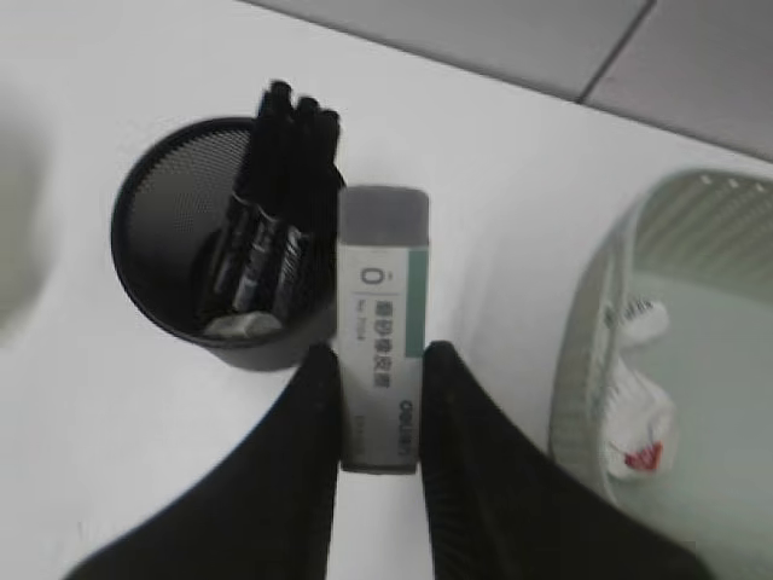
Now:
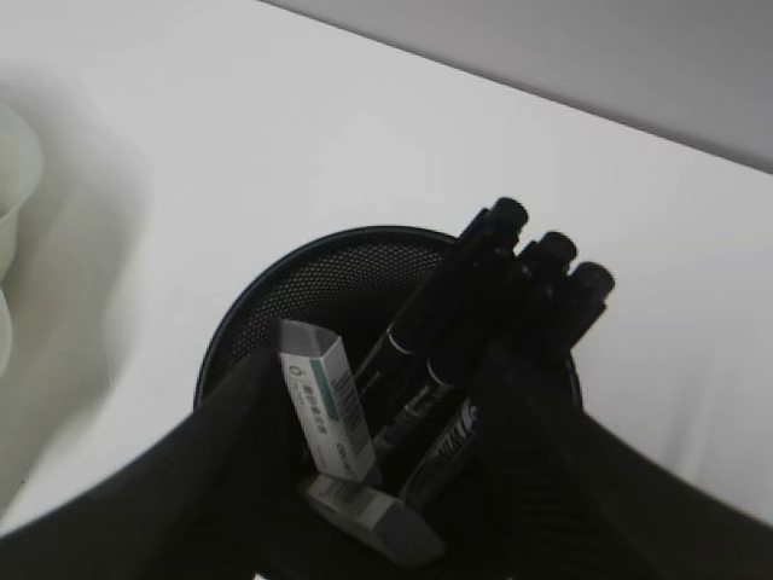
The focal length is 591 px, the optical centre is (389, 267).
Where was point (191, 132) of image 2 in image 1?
[80, 72]
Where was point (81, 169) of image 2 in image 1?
out of view
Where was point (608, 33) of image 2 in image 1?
out of view
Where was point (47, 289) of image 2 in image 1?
out of view
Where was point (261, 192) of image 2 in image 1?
[144, 117]
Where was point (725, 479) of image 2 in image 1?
[498, 292]
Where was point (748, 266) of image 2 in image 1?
[515, 149]
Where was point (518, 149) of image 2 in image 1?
[348, 73]
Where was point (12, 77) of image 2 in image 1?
out of view
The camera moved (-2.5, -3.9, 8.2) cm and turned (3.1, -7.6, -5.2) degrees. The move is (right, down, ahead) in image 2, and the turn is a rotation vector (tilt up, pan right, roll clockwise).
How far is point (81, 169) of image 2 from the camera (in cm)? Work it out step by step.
Same point in image 1: out of view, so can't triangulate
Depth by eye ≈ 24.9 cm
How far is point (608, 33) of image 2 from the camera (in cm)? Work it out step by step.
Same point in image 1: out of view, so can't triangulate
Depth by eye ≈ 23.4 cm
